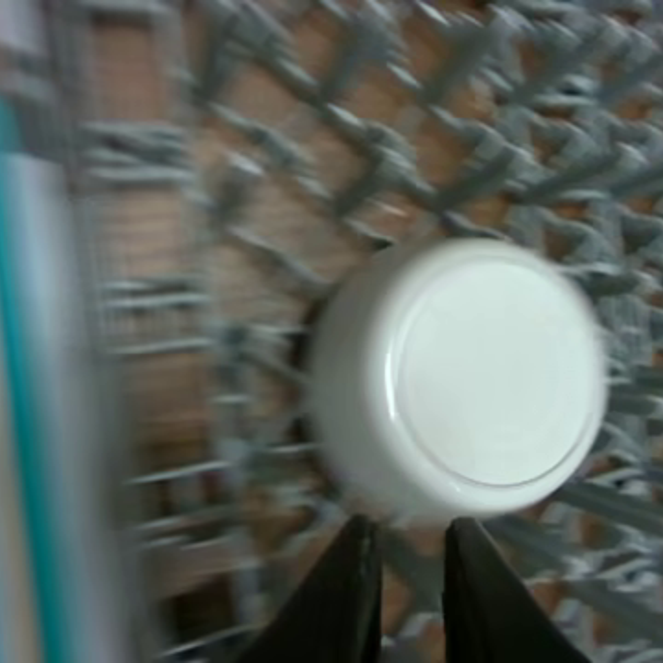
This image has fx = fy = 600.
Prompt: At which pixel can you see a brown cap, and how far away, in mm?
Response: No brown cap in view, so I can't say.

Prompt: Locate a pale grey bowl with one point.
Response: (x=463, y=376)

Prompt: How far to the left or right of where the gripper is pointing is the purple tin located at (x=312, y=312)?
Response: The camera can't see the purple tin from here.

